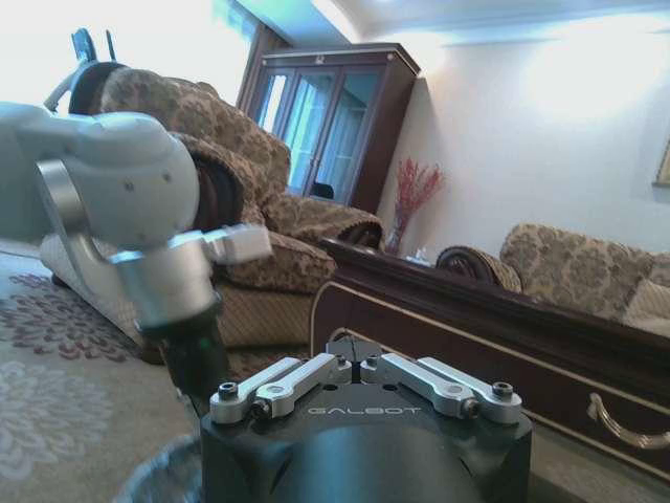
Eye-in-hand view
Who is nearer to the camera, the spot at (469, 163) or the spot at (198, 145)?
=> The spot at (198, 145).
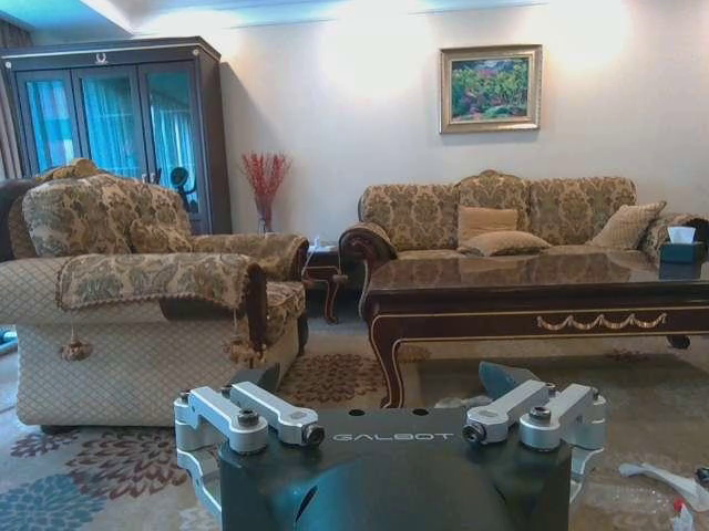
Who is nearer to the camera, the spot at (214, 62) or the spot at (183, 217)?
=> The spot at (183, 217).
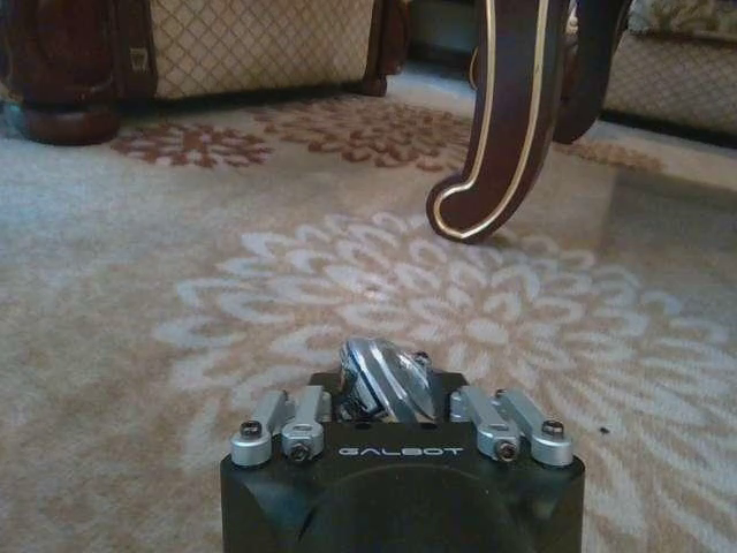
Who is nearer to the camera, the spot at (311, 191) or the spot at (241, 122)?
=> The spot at (311, 191).
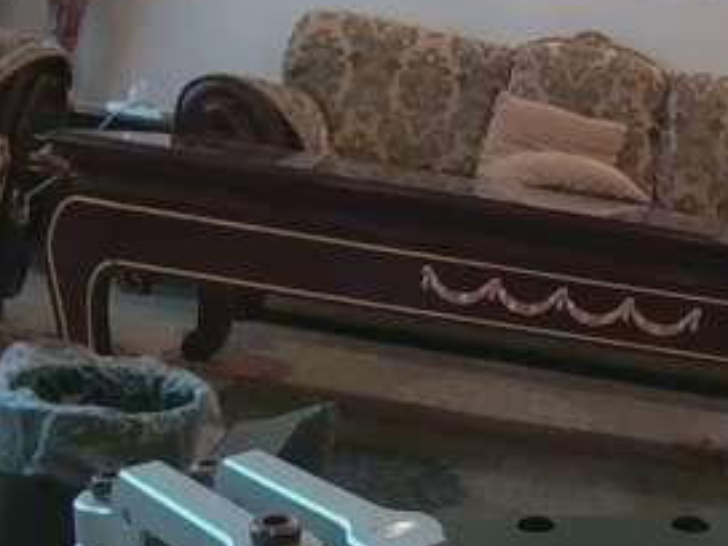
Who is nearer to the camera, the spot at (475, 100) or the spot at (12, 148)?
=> The spot at (12, 148).
